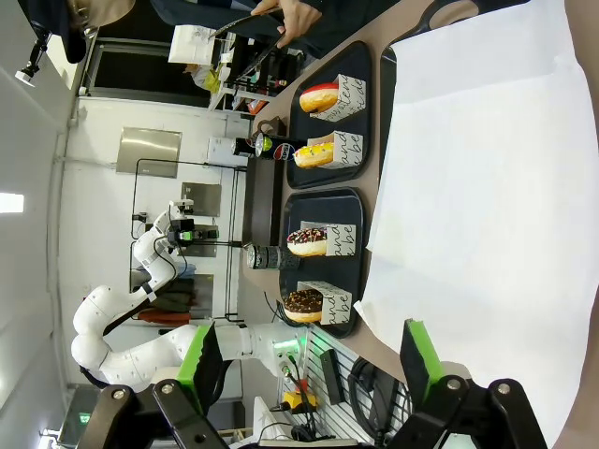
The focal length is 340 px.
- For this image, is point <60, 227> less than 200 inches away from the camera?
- yes
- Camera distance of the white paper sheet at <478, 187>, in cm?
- Estimated at 33.2 centimetres.
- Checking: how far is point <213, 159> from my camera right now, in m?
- Roughly 3.776 metres.
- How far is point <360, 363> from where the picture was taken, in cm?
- About 74.2 centimetres.
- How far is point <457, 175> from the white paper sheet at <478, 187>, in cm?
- Approximately 3.4 centimetres.
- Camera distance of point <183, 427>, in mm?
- The camera is 78 millimetres from point <183, 427>.
